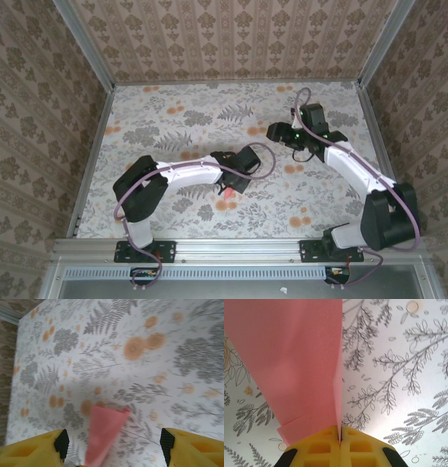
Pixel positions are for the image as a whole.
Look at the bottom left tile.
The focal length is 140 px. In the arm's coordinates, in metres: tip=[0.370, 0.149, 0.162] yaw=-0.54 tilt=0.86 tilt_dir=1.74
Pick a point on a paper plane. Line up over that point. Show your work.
Paper plane: at (105, 432)
Spot straight below the gripper: (171, 418)
Gap right in the picture: about -0.124 m
Gap up in the picture: about -0.029 m
Picture right, in the arm's axes = (cos(yaw), sin(yaw)) = (cos(-0.54), sin(-0.54)) = (0.858, -0.514)
Picture up, in the arm's axes = (-sin(yaw), cos(yaw)) = (0.514, 0.858)
Move = gap right * picture right + gap up * picture up = -0.124 * (0.858, -0.514) + (-0.029) * (0.514, 0.858) = (-0.121, 0.039) m
Target = tip + move = (0.370, 0.149) + (-0.121, 0.039) = (0.249, 0.188) m
Distance to move = sqrt((-0.121)^2 + 0.039^2) = 0.127 m
Lined up to begin with (within 0.02 m)? 0.127 >= 0.02, so no
